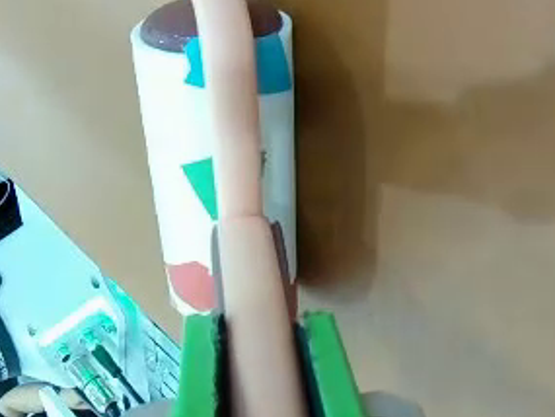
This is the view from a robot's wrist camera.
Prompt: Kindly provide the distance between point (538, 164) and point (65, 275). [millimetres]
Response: Estimated: 547 millimetres.

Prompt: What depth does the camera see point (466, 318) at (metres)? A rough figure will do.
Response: It's roughly 0.21 metres from the lens.

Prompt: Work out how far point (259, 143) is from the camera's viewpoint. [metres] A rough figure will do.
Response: Its depth is about 0.20 metres.

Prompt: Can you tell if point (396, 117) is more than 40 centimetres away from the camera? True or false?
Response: False

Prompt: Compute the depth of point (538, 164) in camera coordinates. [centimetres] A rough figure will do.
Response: Roughly 17 centimetres from the viewpoint.

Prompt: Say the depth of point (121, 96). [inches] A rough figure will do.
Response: Estimated at 12 inches.

